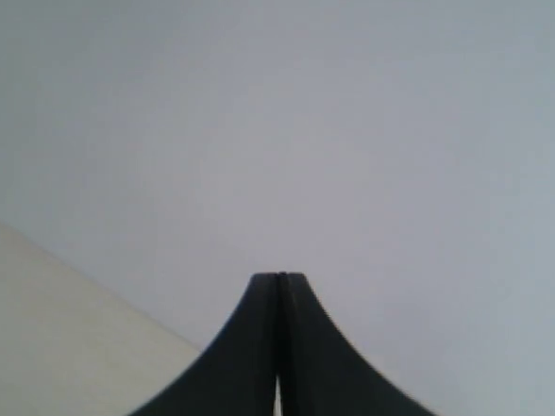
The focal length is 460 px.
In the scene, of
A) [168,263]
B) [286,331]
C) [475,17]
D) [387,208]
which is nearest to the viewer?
[286,331]

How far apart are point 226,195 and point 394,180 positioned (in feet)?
0.71

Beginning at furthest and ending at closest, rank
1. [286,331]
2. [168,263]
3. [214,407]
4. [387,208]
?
[168,263] → [387,208] → [286,331] → [214,407]

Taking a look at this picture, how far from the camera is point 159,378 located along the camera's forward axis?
0.59 metres

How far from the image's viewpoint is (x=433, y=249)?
591mm

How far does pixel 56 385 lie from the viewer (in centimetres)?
47.5

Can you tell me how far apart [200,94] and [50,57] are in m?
0.20

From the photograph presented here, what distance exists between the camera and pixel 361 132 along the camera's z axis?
1.850 feet

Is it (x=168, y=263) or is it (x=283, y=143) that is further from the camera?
(x=168, y=263)

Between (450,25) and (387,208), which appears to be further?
(387,208)

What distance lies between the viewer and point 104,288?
68.2 centimetres

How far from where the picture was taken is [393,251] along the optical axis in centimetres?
59.9

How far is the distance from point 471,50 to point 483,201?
0.18 meters

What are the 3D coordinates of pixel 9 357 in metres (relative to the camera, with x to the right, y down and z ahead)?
(-0.263, 0.147, 0.469)

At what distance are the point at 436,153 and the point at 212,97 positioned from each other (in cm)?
28.3

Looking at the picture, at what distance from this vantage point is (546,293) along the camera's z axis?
58.7 centimetres

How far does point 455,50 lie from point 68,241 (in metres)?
0.56

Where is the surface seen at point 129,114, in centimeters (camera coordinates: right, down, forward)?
(-19.2, -12.1, 59.9)

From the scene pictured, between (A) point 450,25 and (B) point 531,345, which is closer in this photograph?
(A) point 450,25

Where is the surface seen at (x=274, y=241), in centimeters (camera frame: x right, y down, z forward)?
(-0.4, 4.5, 61.8)

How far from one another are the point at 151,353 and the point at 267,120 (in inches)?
13.33

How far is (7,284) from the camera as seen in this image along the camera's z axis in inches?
22.41

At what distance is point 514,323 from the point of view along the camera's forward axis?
602mm
